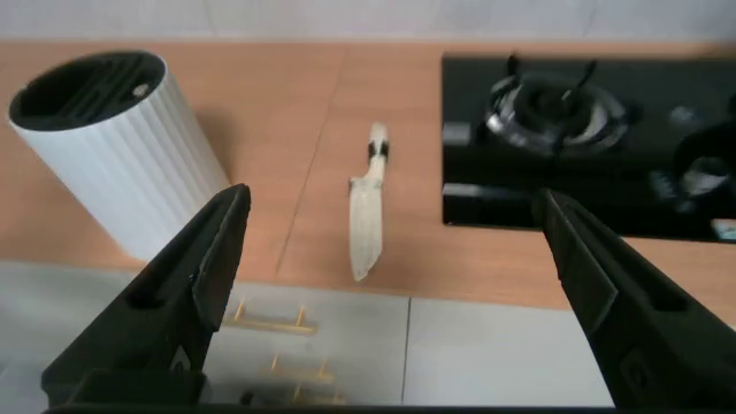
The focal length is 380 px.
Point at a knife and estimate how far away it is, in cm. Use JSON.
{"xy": [367, 213], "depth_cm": 49.0}
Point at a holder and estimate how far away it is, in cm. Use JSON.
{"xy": [115, 150], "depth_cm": 34.4}
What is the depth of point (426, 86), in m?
0.663
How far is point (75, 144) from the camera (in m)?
0.327
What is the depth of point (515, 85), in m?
0.629
